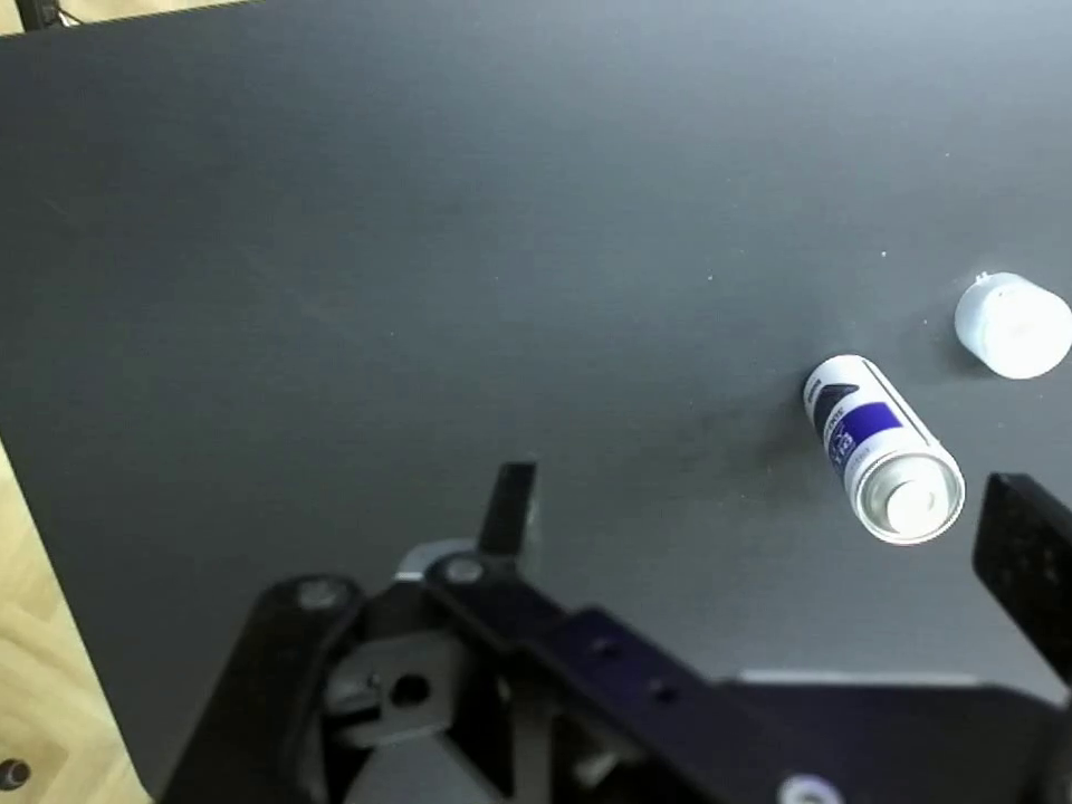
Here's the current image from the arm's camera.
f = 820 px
gripper opening for the lid: 6 centimeters.
the lid longest dimension: 9 centimeters.
estimated depth of the lid: 52 centimeters.
the can width: 6 centimeters.
straight-line distance the can at pixel (878,447) to the lid at pixel (1016,325): 14 centimeters.
